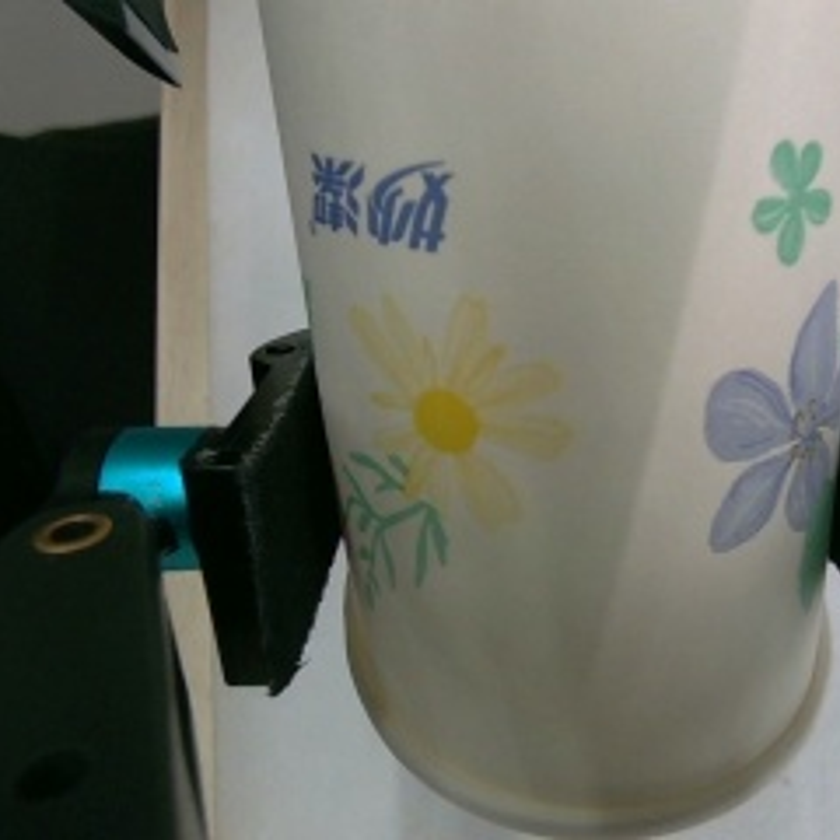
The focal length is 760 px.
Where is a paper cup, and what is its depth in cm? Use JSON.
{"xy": [575, 166], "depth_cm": 6.2}
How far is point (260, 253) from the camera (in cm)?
18.8
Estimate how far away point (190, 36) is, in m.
0.212
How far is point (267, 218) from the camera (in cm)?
19.2
